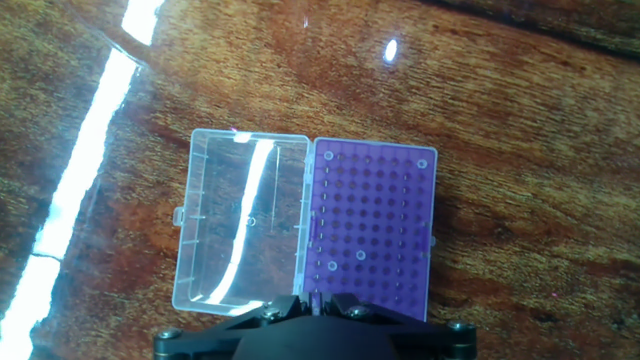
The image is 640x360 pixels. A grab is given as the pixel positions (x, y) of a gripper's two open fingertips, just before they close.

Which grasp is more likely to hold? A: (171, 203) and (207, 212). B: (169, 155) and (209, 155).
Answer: A

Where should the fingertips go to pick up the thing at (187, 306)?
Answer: [[162, 219], [212, 220]]

